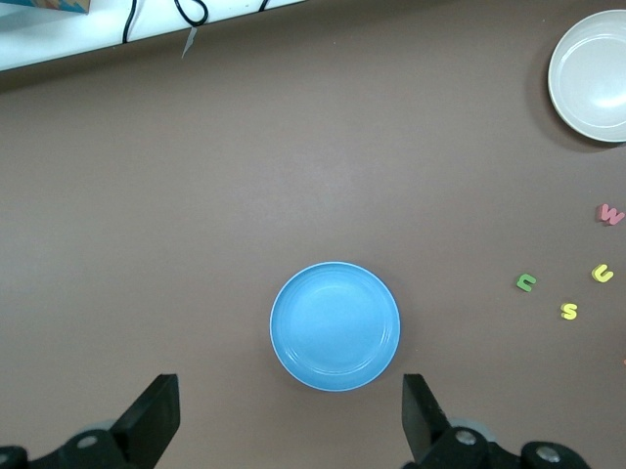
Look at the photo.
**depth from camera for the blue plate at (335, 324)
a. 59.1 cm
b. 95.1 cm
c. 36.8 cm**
a. 59.1 cm

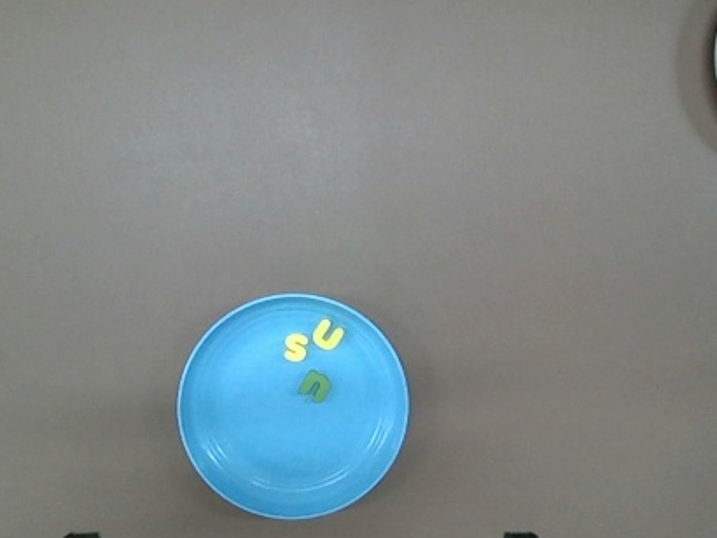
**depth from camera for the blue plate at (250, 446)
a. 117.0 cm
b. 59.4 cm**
b. 59.4 cm

